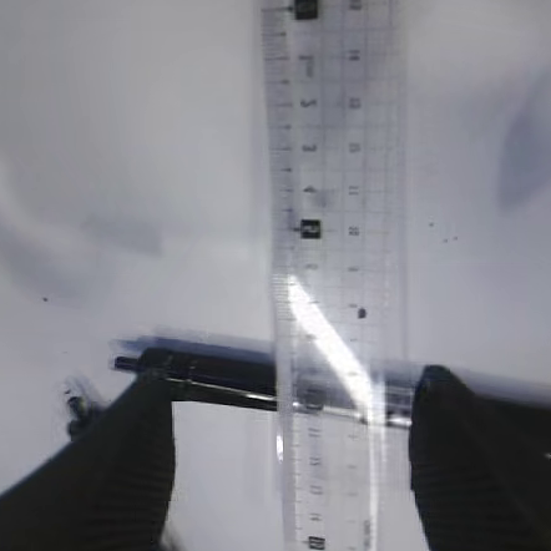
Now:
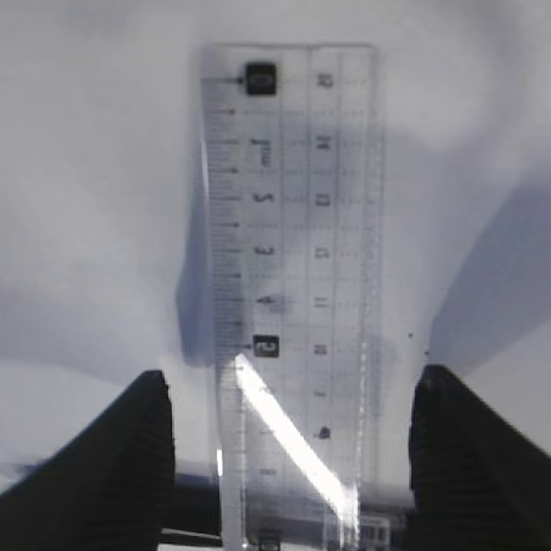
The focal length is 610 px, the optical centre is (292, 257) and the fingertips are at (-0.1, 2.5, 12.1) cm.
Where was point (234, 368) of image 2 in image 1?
[286, 248]
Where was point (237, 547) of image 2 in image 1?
[289, 406]
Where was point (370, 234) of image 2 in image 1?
[392, 130]
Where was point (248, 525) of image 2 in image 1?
[298, 387]
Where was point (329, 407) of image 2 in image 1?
[361, 281]
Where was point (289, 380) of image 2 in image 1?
[329, 258]
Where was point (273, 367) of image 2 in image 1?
[316, 247]
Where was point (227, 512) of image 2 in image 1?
[280, 374]
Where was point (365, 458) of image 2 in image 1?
[394, 331]
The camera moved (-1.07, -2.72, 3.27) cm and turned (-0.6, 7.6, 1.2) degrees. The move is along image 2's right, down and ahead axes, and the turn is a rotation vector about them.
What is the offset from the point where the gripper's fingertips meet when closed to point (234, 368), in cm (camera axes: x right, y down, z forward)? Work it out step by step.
In image 1: (286, 248)
Lens distortion: small
Without the rotation = (286, 248) rotated by (0.6, -7.6, -1.2) degrees = (204, 242)
Disparity in y = 242 − 368 = -126 px
Pixels from centre = 242 − 257 = -15 px
Depth = (focal length × move down − pixels from centre × move ahead) ÷ disparity = (610 × (-2.72) − (-15) × 3.27) ÷ (-126) = (-1659.2 − (-49.05)) ÷ (-126) = -1610.15 ÷ (-126) = 12.8 cm
Right of the camera = (x − centre x) × depth ÷ focal length = (234 − 292) × 12.8 ÷ 610 = -1.2 cm
Down from the camera = (y − centre y) × depth ÷ focal length = (368 − 257) × 12.8 ÷ 610 = 2.3 cm
From the fingertips = (right, down, depth) − fingertips = (-1.2, 2.3, 12.8) − (-0.1, 2.5, 12.1) = (-1.1, -0.2, 0.7) cm
If I closed now, would that point be between the fingertips? maybe
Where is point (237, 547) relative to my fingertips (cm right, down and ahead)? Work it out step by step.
In image 1: (289, 406)
Lens distortion: small
Without the rotation = (289, 406) rotated by (0.6, -7.6, -1.2) degrees = (211, 401)
Disparity in y = 401 − 547 = -146 px
Pixels from centre = 401 − 257 = 144 px
Depth = (focal length × move down − pixels from centre × move ahead) ÷ disparity = (610 × (-2.72) − 144 × 3.27) ÷ (-146) = (-1659.2 − 470.88) ÷ (-146) = -2130.08 ÷ (-146) = 14.6 cm
Right of the camera = (x − centre x) × depth ÷ focal length = (237 − 292) × 14.6 ÷ 610 = -1.3 cm
Down from the camera = (y − centre y) × depth ÷ focal length = (547 − 257) × 14.6 ÷ 610 = 6.9 cm
From the fingertips = (right, down, depth) − fingertips = (-1.3, 6.9, 14.6) − (-0.1, 2.5, 12.1) = (-1.2, 4.4, 2.5) cm
If I closed now, would that point be between the fingertips? no
